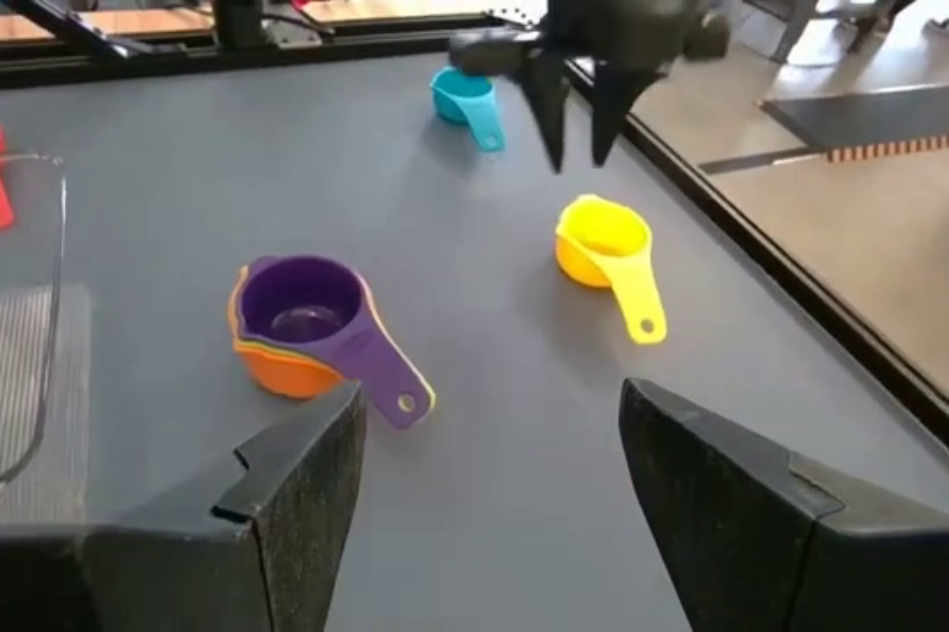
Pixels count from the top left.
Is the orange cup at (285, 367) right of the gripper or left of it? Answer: Left.
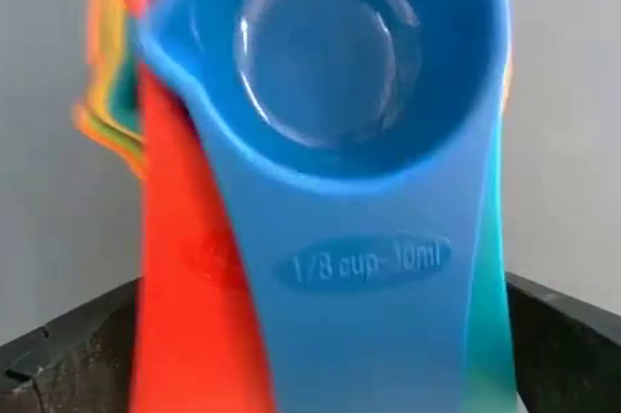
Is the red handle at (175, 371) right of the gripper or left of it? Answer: Left.
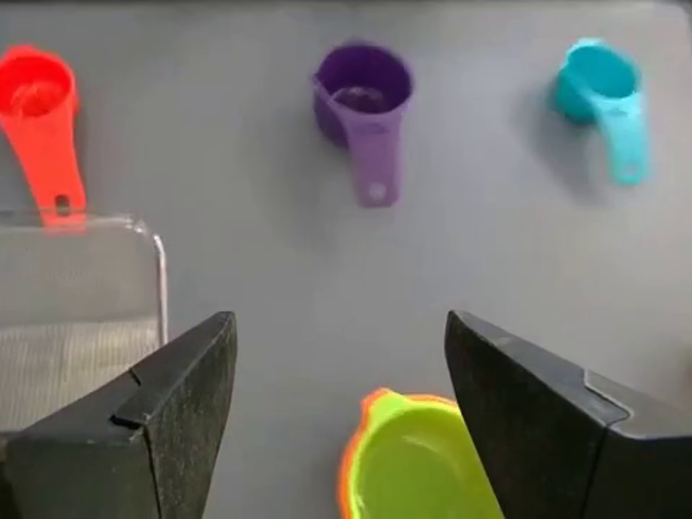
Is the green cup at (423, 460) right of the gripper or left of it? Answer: Right.
